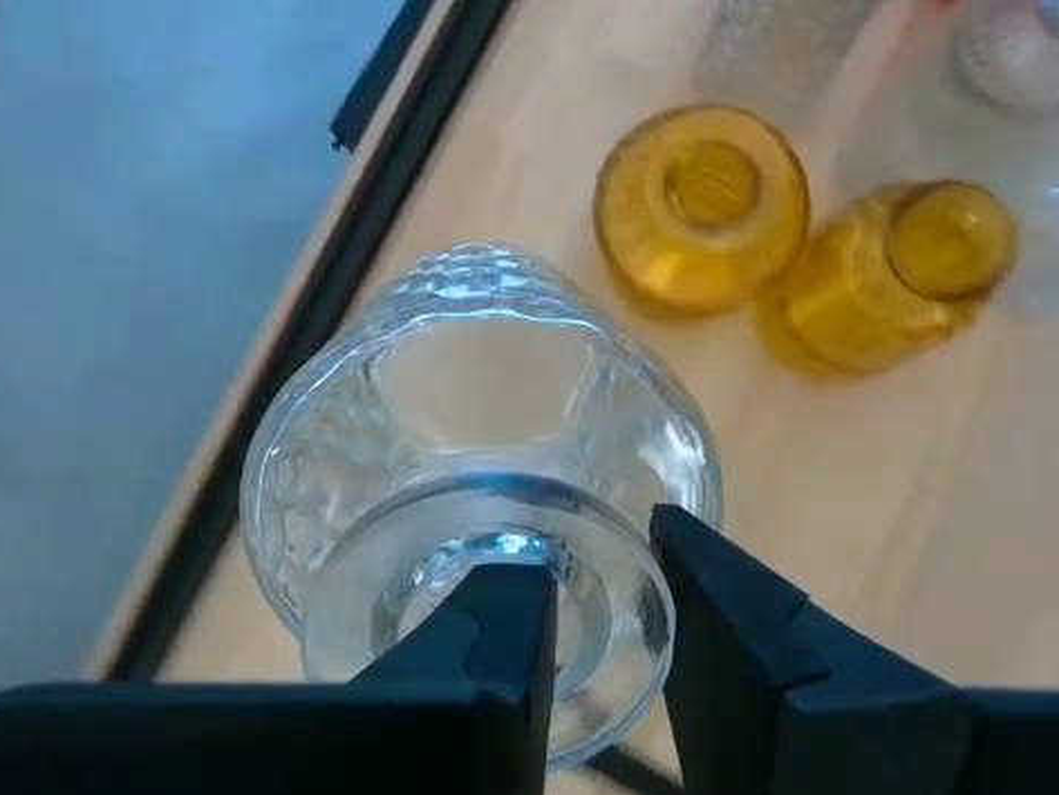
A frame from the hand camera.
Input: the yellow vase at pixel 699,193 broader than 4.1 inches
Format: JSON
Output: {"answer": false}
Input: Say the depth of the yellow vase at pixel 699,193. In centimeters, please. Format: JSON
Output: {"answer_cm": 22.2}
